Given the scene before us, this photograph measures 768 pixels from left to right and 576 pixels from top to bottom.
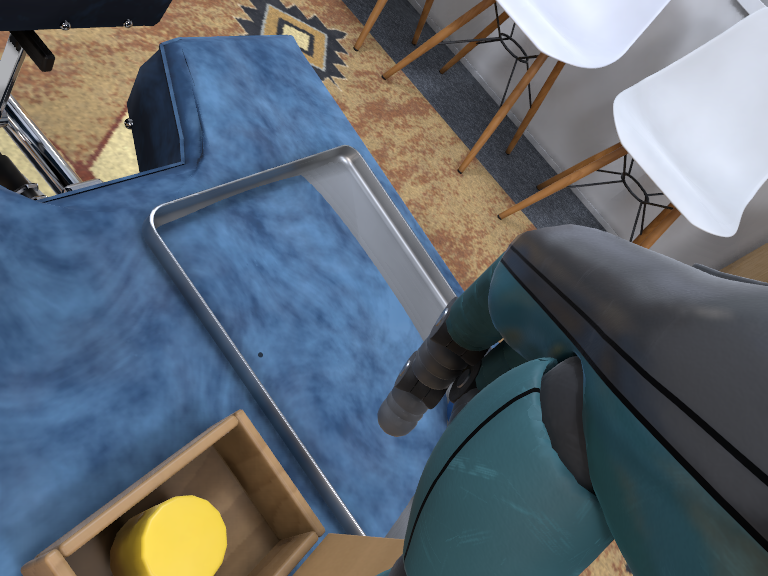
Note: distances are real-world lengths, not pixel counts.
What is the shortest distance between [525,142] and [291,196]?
6.401 ft

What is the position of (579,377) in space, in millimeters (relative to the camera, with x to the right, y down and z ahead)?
(29, 13, 86)

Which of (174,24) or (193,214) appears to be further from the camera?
(174,24)

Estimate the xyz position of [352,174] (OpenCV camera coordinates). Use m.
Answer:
(-0.028, -0.101, 0.528)

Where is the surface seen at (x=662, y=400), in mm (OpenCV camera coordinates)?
(32, 13, 67)

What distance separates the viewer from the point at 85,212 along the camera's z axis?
0.346 metres

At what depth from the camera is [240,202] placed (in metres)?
0.424

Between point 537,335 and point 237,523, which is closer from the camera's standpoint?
point 537,335

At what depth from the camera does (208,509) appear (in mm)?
272

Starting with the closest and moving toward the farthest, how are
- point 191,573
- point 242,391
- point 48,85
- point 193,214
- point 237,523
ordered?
point 191,573
point 237,523
point 242,391
point 193,214
point 48,85

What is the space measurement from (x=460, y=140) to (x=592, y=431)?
1925 mm

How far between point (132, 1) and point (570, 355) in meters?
0.612

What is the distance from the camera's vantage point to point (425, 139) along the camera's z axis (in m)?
1.786

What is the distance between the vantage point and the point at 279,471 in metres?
0.311

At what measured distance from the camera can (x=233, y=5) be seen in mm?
1559

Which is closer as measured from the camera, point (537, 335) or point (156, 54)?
point (537, 335)

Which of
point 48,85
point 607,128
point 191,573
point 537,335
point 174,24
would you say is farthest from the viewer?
point 607,128

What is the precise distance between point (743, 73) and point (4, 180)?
6.120 ft

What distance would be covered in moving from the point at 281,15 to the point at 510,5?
0.640 meters

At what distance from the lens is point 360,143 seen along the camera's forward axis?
572mm

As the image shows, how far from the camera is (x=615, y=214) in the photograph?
222.1cm

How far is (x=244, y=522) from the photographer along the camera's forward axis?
322 millimetres

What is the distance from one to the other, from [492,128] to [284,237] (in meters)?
1.410
